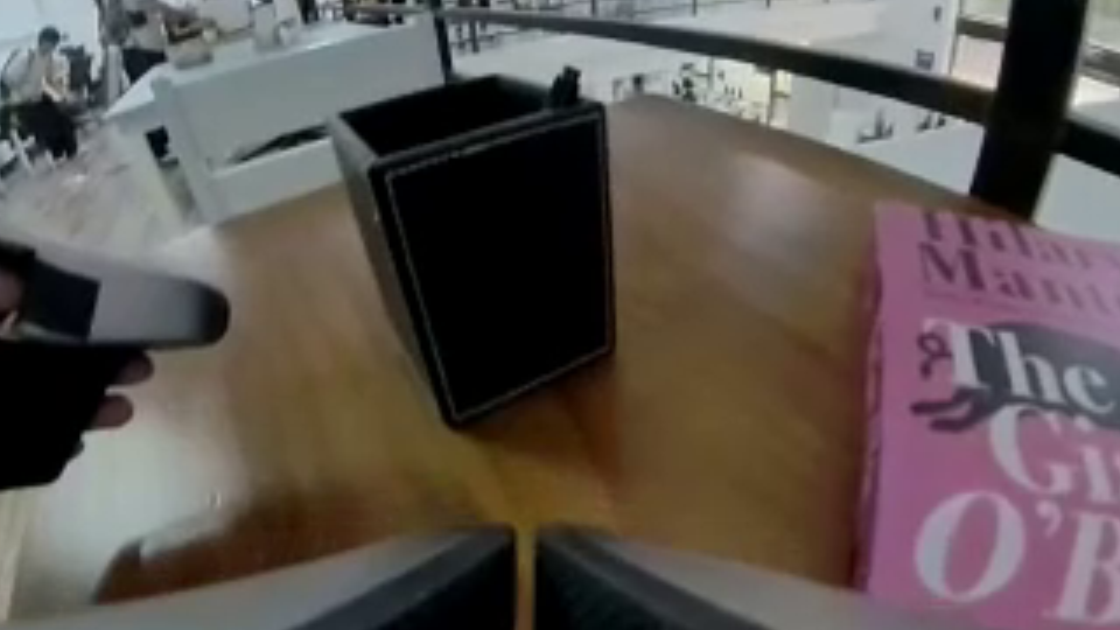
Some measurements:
Edge to edge, how wide is the dark box? Measure in mm.

The true width of the dark box is 88 mm.

Could you tell me how far apart the book at (x=999, y=365) and the dark box at (x=477, y=190) really are? Measure in mm.

The segment joining the book at (x=999, y=365) and the dark box at (x=477, y=190) has a length of 205 mm.

How far back from the lens is the dark box? Measure in mm.

Looking through the camera, the dark box is about 171 mm away.

how long is the dark box actually, not in the image
Measure in mm.

The longest visible dimension of the dark box is 141 mm.

